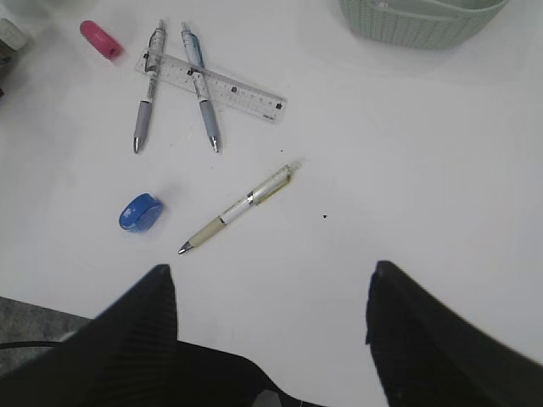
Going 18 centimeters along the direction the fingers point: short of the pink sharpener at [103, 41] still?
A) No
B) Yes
B
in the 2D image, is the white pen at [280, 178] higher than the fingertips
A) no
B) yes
B
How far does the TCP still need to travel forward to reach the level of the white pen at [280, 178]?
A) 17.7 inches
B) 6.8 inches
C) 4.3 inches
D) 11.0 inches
D
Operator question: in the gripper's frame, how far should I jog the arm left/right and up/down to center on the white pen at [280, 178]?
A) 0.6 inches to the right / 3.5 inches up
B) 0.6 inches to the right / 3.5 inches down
B
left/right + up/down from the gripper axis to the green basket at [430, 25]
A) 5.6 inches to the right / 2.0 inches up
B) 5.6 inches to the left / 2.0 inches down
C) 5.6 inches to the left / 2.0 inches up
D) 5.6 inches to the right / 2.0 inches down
A
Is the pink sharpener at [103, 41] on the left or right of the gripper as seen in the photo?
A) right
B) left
B
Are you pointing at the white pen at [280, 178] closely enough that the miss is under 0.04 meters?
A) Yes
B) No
B
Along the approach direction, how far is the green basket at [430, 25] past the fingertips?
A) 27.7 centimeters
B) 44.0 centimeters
A
